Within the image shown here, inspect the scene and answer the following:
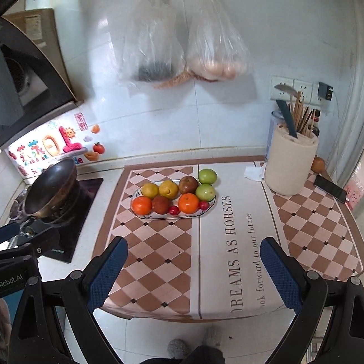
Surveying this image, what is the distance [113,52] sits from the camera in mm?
332

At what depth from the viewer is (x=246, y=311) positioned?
11.78 inches

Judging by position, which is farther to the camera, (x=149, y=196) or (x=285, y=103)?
(x=149, y=196)

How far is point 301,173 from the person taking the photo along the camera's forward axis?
43.8 cm

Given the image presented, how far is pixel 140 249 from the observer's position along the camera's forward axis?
462 millimetres

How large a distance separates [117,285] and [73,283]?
0.41m

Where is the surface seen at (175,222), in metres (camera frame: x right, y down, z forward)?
(-0.020, 0.121, 0.512)

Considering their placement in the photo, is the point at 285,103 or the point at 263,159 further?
the point at 263,159

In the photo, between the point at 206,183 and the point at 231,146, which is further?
the point at 231,146

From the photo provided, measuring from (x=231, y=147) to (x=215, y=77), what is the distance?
32.6cm

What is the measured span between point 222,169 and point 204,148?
113mm

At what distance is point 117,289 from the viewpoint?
0.38 m

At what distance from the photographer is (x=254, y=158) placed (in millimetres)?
674

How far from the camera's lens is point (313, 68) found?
379 mm

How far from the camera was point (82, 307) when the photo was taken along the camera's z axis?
0.163ft

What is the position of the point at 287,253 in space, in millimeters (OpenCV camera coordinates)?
(283, 191, 373)

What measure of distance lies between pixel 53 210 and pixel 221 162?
26.32 inches
